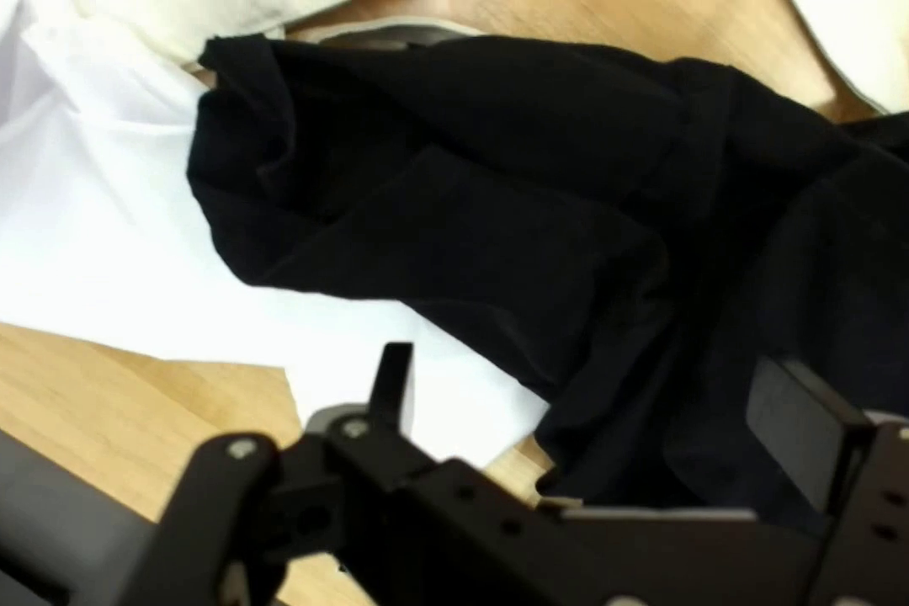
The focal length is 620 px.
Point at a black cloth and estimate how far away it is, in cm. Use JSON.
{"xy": [617, 213], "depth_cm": 23.3}
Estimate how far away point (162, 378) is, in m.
0.34
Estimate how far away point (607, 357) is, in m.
0.25
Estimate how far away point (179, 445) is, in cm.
35.8
